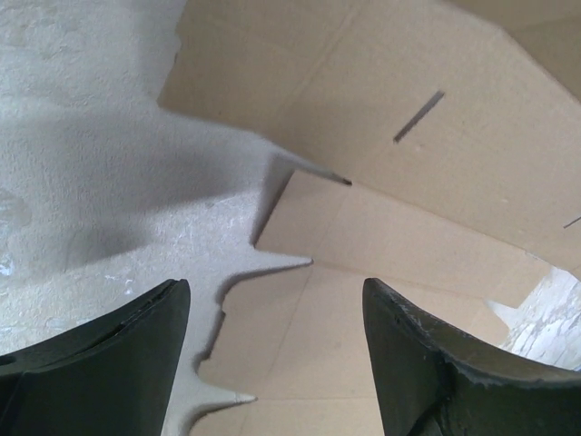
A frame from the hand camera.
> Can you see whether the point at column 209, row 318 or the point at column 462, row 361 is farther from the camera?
Looks like the point at column 209, row 318.
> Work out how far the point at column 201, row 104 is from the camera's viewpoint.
Approximately 15.8 cm.
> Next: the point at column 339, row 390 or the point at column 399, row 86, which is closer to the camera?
It's the point at column 399, row 86.
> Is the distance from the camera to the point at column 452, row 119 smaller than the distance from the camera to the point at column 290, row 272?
Yes.
